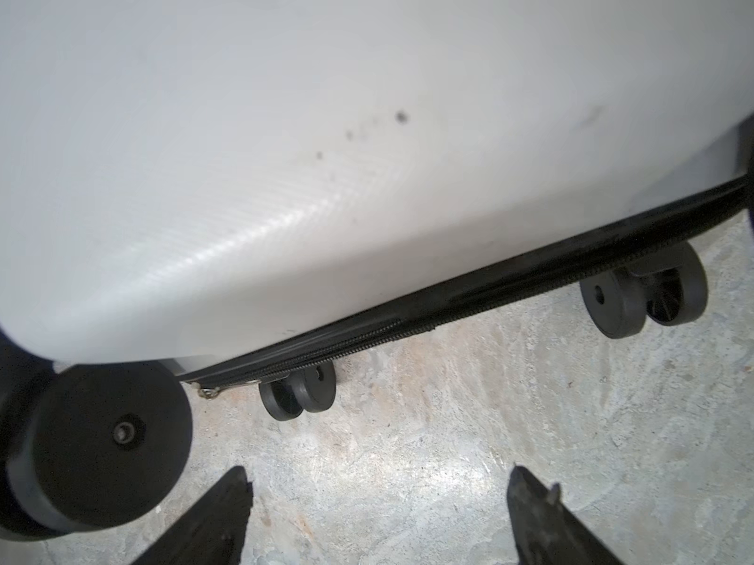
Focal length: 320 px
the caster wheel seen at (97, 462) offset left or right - left: 3.6 inches
